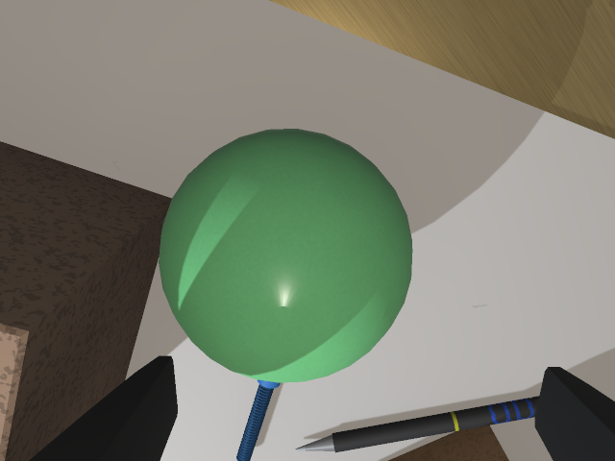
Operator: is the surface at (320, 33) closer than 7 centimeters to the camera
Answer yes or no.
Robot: no
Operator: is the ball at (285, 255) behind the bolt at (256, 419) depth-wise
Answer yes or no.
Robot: no
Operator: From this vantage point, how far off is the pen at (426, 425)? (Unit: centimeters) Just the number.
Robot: 17.3
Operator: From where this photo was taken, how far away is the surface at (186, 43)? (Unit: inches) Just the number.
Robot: 5.3
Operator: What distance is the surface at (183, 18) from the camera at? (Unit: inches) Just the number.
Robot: 5.2
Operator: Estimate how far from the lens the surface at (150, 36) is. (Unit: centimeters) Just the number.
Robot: 13.3
